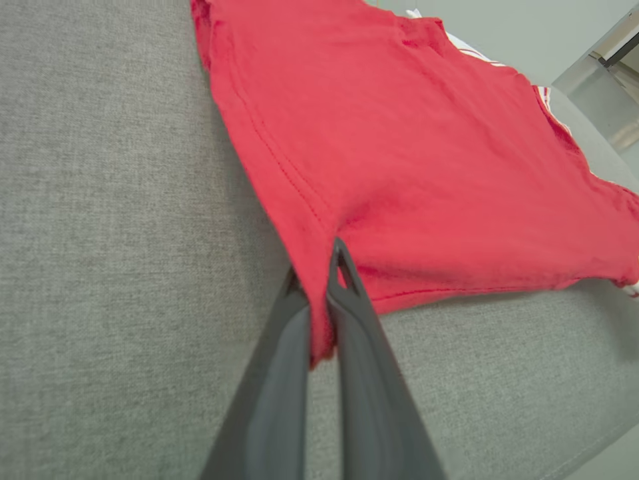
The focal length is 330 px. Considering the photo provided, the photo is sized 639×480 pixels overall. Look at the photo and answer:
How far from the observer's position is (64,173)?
0.128 m

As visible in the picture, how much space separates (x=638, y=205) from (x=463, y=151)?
0.238 m

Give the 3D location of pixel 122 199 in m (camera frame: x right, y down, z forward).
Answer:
(-0.082, -0.017, 0.133)

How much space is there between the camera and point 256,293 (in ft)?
0.464

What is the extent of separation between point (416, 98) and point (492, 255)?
146mm

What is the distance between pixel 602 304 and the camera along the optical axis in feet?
0.850

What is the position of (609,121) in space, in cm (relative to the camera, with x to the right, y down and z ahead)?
(207.7, -85.1, 225.5)

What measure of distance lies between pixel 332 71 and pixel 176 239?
0.548 ft

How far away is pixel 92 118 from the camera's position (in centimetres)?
14.2

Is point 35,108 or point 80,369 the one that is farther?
point 35,108

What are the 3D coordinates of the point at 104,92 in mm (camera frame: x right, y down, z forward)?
(-105, -72, 151)

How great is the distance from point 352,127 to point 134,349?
0.537 ft

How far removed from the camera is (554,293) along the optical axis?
9.16 inches

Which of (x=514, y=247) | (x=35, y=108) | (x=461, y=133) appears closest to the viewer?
(x=35, y=108)

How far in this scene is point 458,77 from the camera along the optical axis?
326mm

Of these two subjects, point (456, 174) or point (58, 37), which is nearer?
point (58, 37)

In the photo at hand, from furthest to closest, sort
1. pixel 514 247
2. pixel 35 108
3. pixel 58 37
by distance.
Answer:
pixel 514 247, pixel 58 37, pixel 35 108

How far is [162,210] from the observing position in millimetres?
138

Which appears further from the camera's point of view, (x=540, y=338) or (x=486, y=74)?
(x=486, y=74)

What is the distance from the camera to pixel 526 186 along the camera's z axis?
268 millimetres

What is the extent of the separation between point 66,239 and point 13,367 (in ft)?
0.149

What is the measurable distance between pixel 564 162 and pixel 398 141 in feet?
0.779

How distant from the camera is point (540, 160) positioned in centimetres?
30.6
